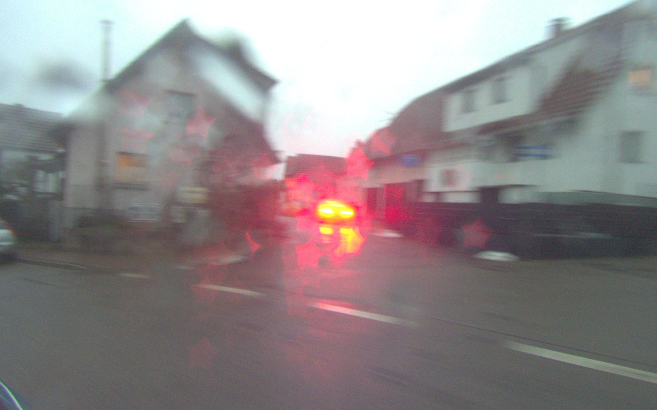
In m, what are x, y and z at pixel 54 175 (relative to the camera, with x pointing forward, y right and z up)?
(24.62, -16.73, 1.76)

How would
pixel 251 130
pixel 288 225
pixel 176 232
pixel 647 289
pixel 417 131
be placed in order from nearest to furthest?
1. pixel 647 289
2. pixel 176 232
3. pixel 251 130
4. pixel 288 225
5. pixel 417 131

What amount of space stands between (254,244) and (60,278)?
517cm

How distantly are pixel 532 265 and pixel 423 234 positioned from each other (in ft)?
15.0

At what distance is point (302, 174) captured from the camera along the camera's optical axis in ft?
150

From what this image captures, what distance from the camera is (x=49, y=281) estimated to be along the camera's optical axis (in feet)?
30.0

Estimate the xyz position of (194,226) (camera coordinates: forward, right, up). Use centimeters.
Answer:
(1340, -448, -70)

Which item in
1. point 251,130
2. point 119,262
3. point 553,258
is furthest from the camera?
point 251,130

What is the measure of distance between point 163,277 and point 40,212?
733 centimetres

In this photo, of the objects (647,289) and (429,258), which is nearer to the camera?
(647,289)

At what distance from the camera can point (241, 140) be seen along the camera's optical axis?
46.2ft

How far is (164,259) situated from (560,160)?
36.3 feet

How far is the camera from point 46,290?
7.86 meters

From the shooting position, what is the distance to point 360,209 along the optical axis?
1134 inches

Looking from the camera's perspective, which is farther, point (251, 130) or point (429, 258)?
point (251, 130)

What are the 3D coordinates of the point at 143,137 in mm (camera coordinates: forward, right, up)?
(16286, -7479, 2669)

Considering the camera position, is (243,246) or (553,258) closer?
(553,258)

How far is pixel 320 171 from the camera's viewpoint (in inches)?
1848

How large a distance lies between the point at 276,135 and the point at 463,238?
25.0ft

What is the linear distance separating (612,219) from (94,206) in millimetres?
17511

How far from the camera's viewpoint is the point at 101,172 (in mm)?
15428

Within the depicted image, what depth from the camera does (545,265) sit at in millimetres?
9754

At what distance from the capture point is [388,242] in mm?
14254
